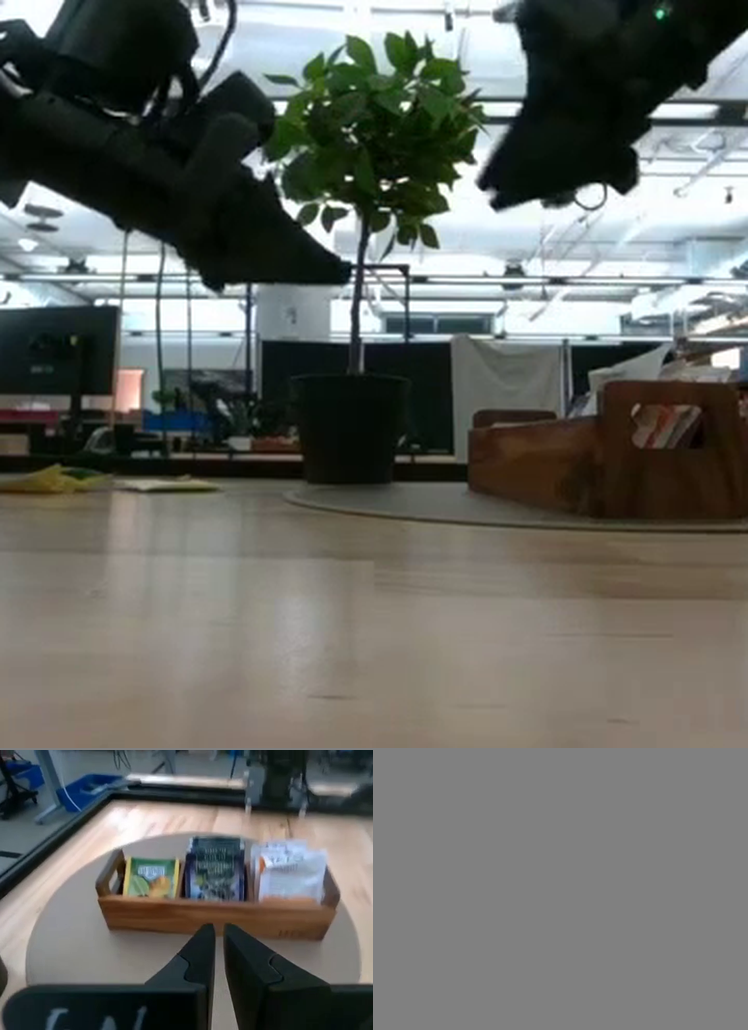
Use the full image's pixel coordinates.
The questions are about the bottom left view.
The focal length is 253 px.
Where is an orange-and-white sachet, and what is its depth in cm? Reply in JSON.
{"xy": [289, 872], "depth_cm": 25.6}
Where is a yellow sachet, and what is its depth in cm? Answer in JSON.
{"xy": [151, 878], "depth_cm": 28.9}
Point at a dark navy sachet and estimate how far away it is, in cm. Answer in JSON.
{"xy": [215, 869], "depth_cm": 28.1}
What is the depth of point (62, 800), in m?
2.433
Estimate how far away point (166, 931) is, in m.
0.280
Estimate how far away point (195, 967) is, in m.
0.067
